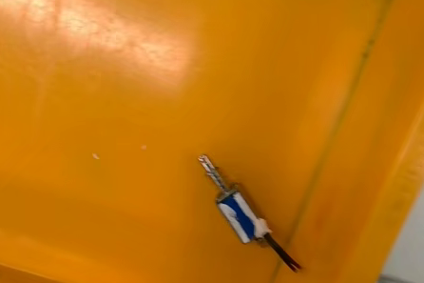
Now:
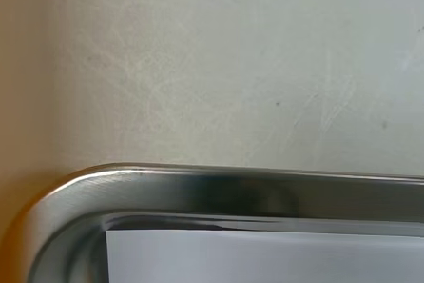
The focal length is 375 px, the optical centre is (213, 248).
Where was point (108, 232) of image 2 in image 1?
out of view
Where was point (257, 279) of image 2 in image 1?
out of view
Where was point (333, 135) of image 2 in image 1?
out of view
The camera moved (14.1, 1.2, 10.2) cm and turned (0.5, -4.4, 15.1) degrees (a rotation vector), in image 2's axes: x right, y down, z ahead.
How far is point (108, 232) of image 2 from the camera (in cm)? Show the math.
Same point in image 1: out of view, so can't triangulate
Depth by eye ≈ 12.4 cm
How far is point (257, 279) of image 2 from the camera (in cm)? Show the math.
Same point in image 1: out of view, so can't triangulate
Depth by eye ≈ 13.4 cm
